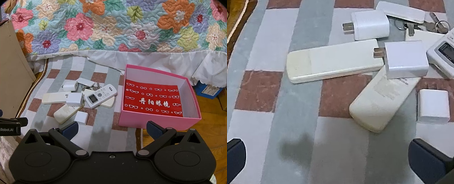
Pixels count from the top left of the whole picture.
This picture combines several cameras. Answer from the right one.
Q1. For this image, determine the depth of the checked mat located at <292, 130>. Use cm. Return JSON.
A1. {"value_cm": 35.8}

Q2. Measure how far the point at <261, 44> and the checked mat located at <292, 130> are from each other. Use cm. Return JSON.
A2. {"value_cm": 16.8}

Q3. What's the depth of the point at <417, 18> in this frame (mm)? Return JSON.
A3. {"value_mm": 415}

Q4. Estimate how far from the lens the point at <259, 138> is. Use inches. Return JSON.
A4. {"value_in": 14.0}

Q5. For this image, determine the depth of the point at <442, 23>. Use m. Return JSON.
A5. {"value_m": 0.427}

